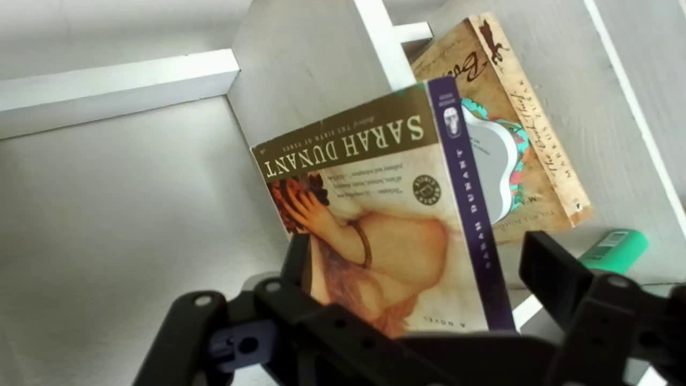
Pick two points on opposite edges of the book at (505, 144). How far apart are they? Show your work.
Physical span ≈ 19.7 cm
Edge pixels: (449, 31), (548, 231)
Span in the image = √((548 - 449)² + (231 - 31)²) = 223 px
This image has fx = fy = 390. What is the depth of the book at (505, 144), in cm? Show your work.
Distance from the camera = focal length · physical span / span in the image = 390 · 19.7 / 223 = 34.5 cm
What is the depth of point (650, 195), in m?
0.307
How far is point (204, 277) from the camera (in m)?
0.327
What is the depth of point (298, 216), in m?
0.251
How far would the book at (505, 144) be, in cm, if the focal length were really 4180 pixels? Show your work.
Distance from the camera = focal length · physical span / span in the image = 4180 · 19.7 / 223 = 369.3 cm
